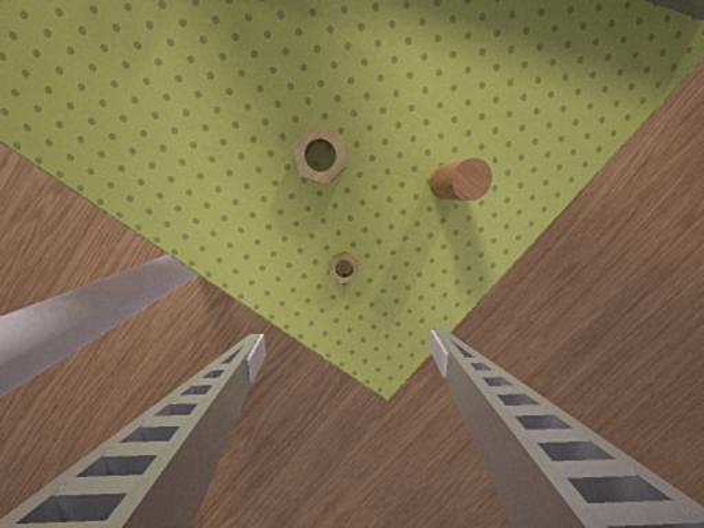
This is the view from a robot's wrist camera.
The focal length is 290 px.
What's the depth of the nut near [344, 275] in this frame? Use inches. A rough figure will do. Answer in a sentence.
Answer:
The depth is 7 in.
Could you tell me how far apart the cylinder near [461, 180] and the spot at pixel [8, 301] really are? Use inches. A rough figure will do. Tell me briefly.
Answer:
Estimated: 59 in.
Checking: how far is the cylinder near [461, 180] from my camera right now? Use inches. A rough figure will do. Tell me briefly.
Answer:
Estimated at 5 in.
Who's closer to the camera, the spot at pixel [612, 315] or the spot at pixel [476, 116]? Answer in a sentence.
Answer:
The spot at pixel [476, 116] is nearer.
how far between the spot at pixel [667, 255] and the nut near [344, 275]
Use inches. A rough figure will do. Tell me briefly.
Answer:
About 61 in.
